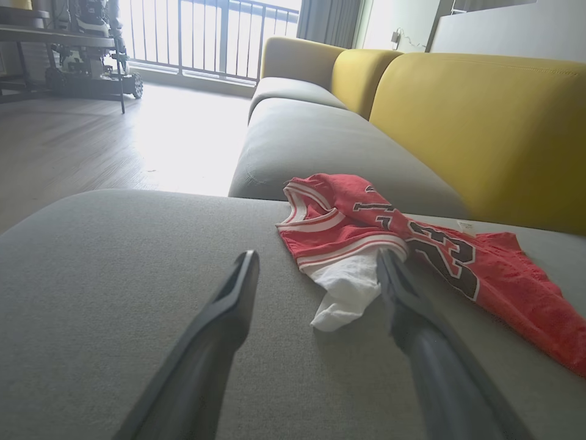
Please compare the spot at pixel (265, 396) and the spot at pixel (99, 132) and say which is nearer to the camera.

the spot at pixel (265, 396)

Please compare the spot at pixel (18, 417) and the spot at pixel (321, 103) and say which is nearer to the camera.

the spot at pixel (18, 417)

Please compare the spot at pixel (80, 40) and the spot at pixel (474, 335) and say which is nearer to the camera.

the spot at pixel (474, 335)

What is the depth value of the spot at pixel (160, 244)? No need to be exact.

33 cm

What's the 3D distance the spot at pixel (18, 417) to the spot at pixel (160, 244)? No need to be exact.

18 cm

